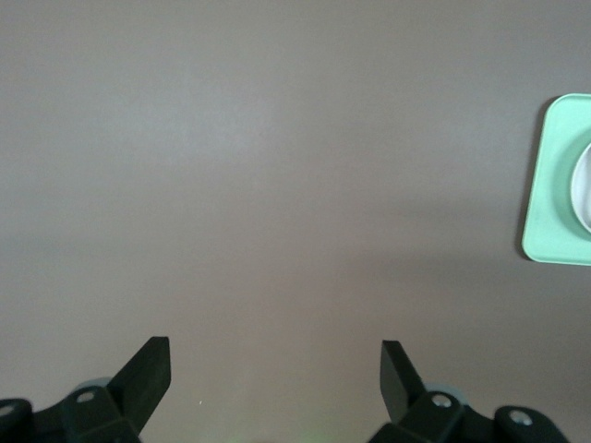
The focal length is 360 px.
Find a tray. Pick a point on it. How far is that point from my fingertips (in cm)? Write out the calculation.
Where the fingertips would meet: pixel (275, 360), depth ≈ 16.4 cm
Tray: pixel (555, 237), depth ≈ 58.3 cm
Forward = object depth − fingertip depth = 58.3 − 16.4 = 41.9 cm
Right of the fingertips ≈ 43.3 cm
Down from the fingertips ≈ -4.2 cm
Distance = √(forward² + right² + down²) = √(41.9² + 43.3² + (-4.2)²) = 60.4 cm
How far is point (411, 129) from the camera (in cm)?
57.2
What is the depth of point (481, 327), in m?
0.619
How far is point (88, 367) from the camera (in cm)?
67.4
